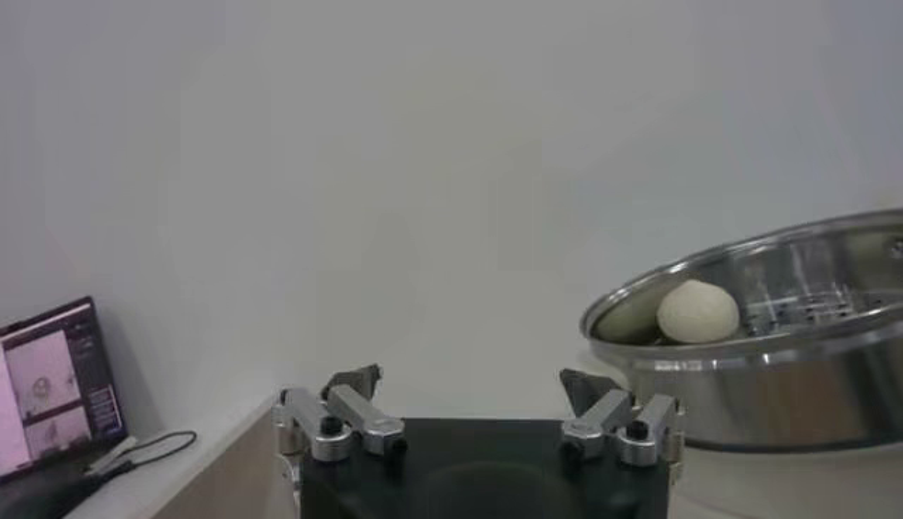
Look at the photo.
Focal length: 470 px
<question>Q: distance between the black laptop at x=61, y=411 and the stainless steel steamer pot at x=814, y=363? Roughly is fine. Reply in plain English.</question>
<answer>The real-world distance between the black laptop at x=61, y=411 and the stainless steel steamer pot at x=814, y=363 is approximately 1.00 meters.</answer>
